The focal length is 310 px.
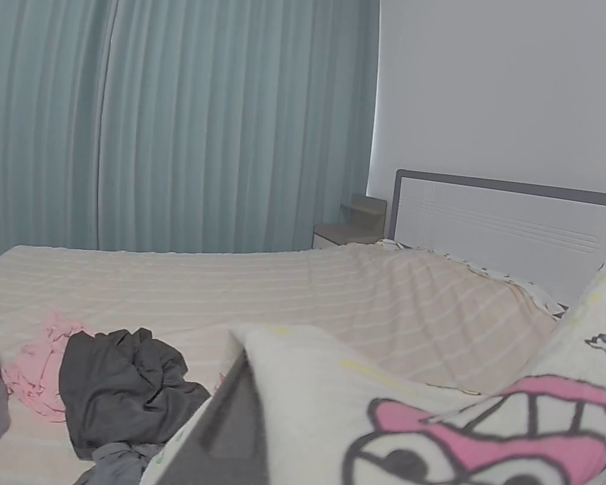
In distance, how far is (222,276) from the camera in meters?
1.157

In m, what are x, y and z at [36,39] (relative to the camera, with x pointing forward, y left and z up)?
(0.957, 1.334, 0.944)

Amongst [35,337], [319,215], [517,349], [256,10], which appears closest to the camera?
[35,337]

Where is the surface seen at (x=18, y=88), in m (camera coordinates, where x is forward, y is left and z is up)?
(1.007, 1.423, 0.691)

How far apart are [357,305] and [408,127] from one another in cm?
117.2

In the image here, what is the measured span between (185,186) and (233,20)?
3.210 feet

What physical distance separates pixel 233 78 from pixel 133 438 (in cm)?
163.0

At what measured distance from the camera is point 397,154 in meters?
1.781

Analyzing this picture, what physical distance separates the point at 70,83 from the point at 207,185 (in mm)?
905

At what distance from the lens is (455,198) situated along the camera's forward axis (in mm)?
1402

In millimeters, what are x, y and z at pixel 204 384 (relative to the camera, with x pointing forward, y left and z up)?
(603, 196, -301)

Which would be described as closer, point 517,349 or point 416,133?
point 517,349

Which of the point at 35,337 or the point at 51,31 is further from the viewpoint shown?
the point at 51,31

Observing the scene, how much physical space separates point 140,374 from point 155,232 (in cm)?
121.4

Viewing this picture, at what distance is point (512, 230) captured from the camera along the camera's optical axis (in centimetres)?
113.5

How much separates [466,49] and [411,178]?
750 millimetres

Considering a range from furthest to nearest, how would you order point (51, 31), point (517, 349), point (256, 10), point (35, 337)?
1. point (256, 10)
2. point (51, 31)
3. point (517, 349)
4. point (35, 337)

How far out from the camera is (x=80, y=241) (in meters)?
1.358

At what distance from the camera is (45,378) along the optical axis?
0.423m

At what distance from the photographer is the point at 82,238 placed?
135.8 cm

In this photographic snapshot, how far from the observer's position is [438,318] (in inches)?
36.67

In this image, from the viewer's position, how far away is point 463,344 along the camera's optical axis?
0.806 m
